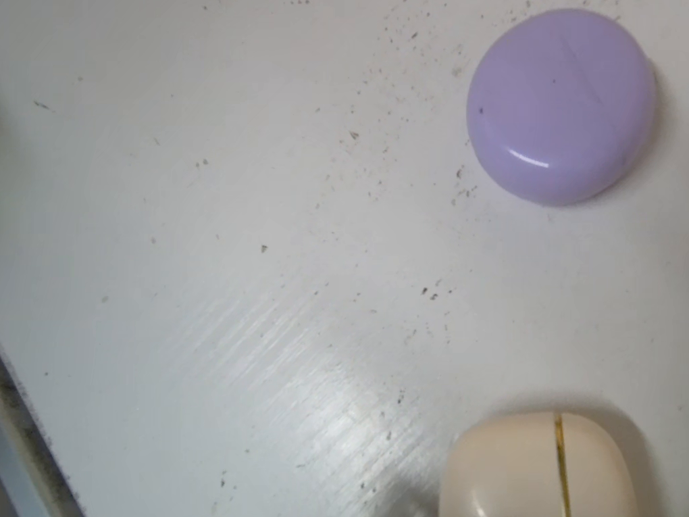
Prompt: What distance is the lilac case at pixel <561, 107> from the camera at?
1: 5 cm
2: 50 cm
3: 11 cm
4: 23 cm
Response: 3

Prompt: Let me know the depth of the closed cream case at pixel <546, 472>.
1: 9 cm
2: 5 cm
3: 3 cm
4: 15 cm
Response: 1

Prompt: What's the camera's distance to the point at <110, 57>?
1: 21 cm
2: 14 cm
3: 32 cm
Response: 1

